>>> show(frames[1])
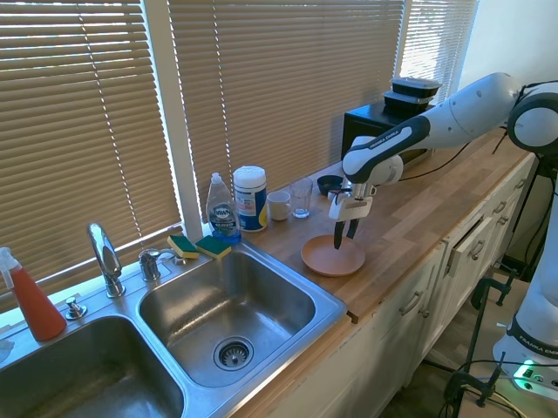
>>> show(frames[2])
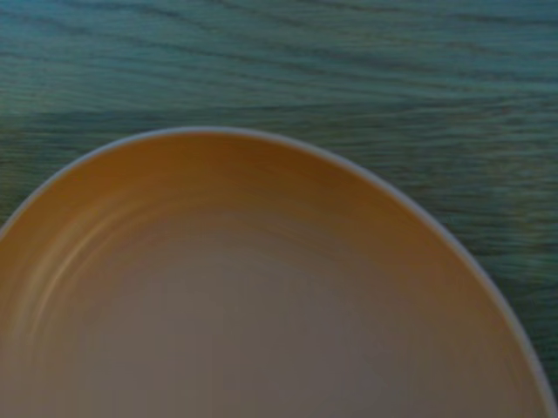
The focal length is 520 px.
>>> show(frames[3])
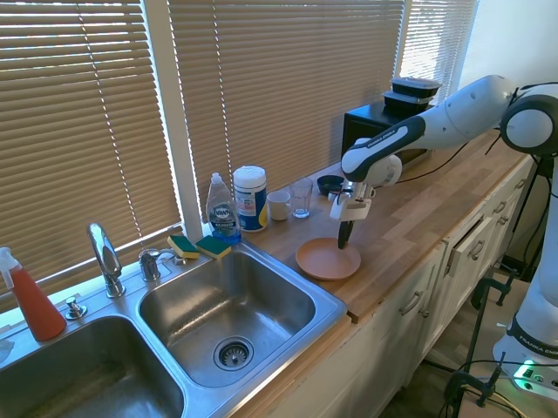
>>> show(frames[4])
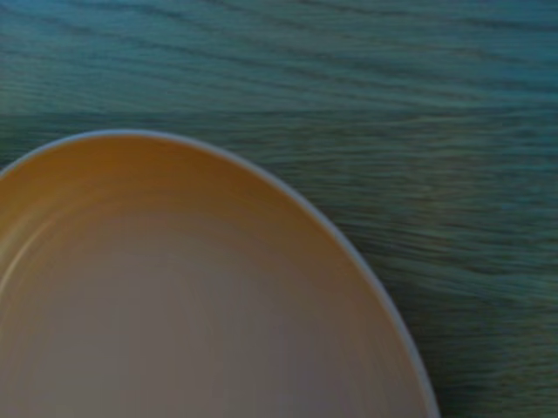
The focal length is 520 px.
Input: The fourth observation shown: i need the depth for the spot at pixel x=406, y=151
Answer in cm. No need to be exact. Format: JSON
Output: {"value_cm": 14}
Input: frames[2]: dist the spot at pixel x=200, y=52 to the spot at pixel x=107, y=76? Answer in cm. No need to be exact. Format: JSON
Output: {"value_cm": 3}
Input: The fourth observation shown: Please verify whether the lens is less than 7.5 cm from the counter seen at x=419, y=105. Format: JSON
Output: {"value": false}
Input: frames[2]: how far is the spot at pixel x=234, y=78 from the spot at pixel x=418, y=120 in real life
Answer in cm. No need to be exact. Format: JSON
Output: {"value_cm": 5}
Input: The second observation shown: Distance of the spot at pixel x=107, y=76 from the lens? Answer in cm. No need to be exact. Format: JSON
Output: {"value_cm": 16}
